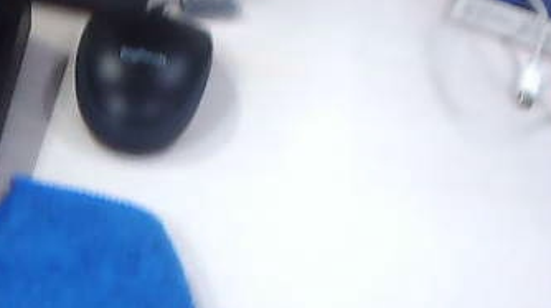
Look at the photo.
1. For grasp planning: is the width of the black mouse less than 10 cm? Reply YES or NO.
YES
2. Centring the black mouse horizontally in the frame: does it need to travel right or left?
Right
